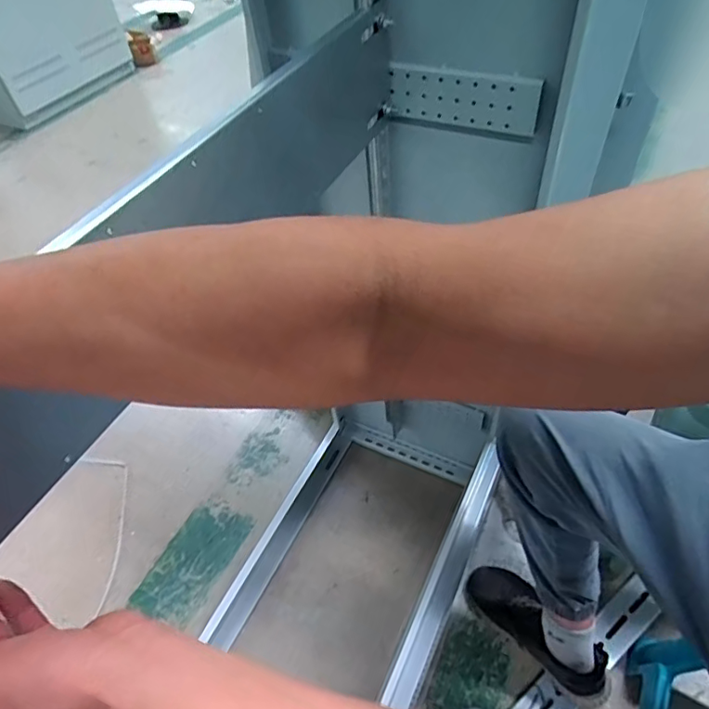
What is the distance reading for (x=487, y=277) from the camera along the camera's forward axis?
0.698 ft

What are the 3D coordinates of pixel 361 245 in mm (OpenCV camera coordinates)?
(3, -47, 225)

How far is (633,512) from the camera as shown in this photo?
590 mm

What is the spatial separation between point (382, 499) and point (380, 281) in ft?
3.294

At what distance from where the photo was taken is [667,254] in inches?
7.56

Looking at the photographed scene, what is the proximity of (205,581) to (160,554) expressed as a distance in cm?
14.0

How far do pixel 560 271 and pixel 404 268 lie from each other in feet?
0.202

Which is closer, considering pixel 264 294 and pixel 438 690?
pixel 264 294

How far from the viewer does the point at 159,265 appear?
0.212 metres

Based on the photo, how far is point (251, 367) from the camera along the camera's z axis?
0.756 ft

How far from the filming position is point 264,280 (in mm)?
213

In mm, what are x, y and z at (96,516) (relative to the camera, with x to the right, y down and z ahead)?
(-561, 352, 1135)

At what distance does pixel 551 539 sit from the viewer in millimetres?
746

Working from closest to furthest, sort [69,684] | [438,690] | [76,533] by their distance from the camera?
1. [69,684]
2. [438,690]
3. [76,533]

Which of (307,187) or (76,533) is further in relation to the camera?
(76,533)

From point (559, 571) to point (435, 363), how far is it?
0.650m

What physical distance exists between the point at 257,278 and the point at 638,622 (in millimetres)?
1030

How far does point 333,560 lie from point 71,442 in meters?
0.833

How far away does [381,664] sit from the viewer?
0.953 meters

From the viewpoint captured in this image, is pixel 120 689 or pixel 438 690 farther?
pixel 438 690

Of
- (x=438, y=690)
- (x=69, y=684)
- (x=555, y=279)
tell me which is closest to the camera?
(x=555, y=279)

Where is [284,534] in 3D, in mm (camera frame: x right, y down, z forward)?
(-145, 373, 1079)

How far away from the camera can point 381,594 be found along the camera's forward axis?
103.4 centimetres
